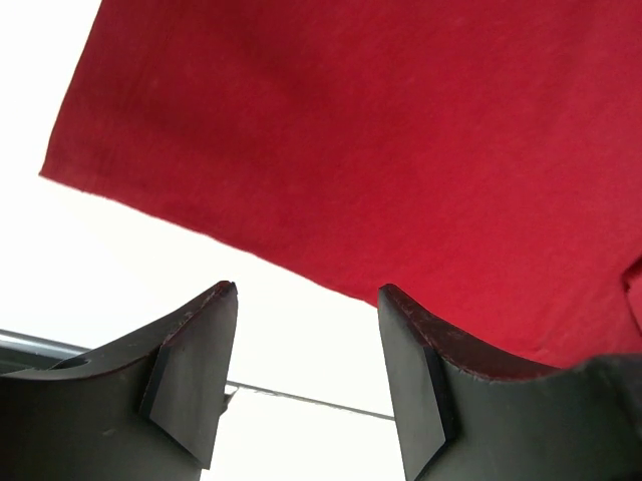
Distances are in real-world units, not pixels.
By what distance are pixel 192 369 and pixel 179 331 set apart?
0.011 metres

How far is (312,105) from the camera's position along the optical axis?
18.1 cm

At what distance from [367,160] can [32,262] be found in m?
0.183

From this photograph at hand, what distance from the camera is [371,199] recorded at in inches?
8.78

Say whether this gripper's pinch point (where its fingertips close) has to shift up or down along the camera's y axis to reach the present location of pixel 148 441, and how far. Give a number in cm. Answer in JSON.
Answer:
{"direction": "down", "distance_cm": 2.1}

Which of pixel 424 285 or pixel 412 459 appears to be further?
pixel 424 285

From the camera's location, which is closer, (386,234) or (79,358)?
(79,358)

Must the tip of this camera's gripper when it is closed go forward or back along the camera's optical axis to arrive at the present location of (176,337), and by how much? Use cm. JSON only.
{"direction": "back", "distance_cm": 5.8}

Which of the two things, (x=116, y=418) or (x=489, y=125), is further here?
(x=489, y=125)

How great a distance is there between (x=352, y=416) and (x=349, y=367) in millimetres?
89

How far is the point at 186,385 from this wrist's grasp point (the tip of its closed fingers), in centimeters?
6.4

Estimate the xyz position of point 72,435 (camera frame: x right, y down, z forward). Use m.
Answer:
(-0.036, 0.027, 0.056)

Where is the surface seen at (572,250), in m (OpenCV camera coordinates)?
(0.190, 0.003, 0.297)

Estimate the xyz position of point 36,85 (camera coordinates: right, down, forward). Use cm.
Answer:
(-11.3, -6.3, 15.3)

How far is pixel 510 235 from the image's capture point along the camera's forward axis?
0.271m

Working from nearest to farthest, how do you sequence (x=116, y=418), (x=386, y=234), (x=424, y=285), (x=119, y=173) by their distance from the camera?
(x=116, y=418), (x=119, y=173), (x=386, y=234), (x=424, y=285)

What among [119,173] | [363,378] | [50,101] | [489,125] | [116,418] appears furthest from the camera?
[363,378]

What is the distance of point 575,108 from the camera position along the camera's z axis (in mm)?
214

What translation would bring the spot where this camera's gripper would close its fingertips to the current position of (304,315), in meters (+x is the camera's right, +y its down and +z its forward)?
(-0.008, 0.033, 0.130)

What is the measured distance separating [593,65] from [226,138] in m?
0.189

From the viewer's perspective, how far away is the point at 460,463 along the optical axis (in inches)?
2.73

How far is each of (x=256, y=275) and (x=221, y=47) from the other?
131 mm

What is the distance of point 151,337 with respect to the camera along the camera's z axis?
9.2 cm

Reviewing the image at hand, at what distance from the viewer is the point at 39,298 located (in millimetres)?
219

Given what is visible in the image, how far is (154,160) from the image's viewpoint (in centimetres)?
17.9

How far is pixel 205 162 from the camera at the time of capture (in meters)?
0.187

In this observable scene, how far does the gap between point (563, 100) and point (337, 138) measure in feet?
0.411
